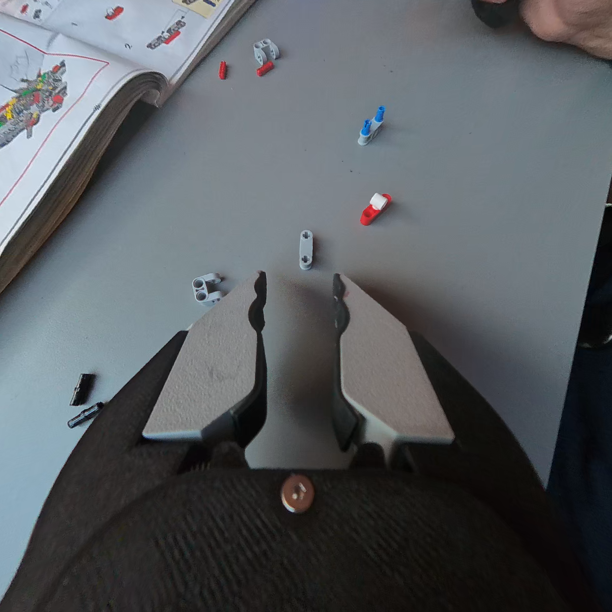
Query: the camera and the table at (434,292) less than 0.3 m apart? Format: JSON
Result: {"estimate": true}
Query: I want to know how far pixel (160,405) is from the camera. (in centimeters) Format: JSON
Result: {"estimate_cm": 6.9}
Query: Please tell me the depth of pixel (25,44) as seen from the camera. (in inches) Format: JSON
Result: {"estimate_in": 7.8}
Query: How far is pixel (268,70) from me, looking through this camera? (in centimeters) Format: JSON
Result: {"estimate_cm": 21.5}
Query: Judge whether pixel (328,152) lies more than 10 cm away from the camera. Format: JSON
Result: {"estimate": true}
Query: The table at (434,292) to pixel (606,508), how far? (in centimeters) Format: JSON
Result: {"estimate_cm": 16.7}
